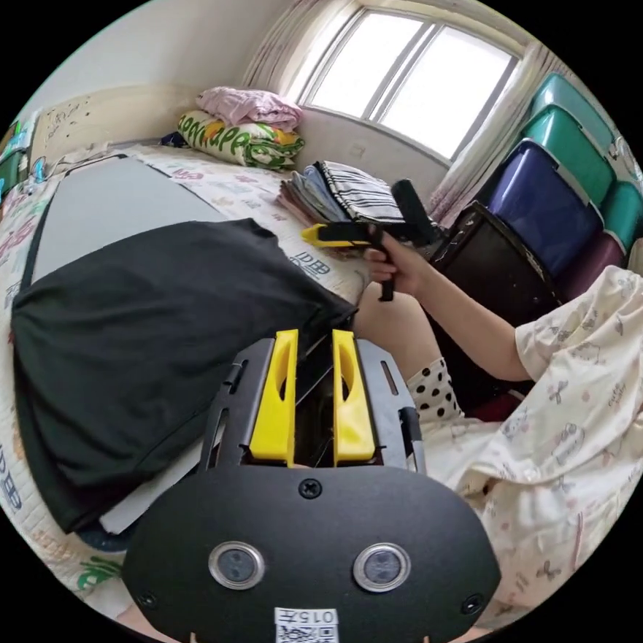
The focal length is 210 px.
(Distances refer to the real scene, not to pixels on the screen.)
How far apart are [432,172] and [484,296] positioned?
945 millimetres

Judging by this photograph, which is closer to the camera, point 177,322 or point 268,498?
point 268,498

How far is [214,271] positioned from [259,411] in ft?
0.971

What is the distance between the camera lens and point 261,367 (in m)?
0.090

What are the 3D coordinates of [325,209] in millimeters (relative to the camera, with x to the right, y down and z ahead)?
(16, -366, 615)

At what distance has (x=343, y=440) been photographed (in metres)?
0.063

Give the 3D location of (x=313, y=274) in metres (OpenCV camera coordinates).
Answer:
(-0.018, -0.108, 0.466)

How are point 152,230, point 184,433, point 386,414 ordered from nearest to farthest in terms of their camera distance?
point 386,414 < point 184,433 < point 152,230

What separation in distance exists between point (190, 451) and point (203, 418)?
3.9 centimetres

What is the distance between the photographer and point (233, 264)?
12.84 inches

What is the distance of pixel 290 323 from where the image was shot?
0.312 meters

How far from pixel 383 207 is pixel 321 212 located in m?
0.199

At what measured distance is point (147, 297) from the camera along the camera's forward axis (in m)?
0.219

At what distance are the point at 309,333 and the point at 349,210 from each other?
402mm

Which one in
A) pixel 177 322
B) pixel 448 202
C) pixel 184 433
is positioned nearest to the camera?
pixel 184 433

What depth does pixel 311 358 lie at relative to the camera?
0.302 meters

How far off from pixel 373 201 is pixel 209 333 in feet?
1.930

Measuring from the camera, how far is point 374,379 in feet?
0.280

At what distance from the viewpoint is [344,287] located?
0.499 metres

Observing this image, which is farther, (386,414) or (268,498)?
(386,414)

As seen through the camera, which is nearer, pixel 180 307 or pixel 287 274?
pixel 180 307

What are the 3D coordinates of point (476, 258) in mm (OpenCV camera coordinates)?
(538, -223, 576)

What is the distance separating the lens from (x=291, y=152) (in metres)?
1.260
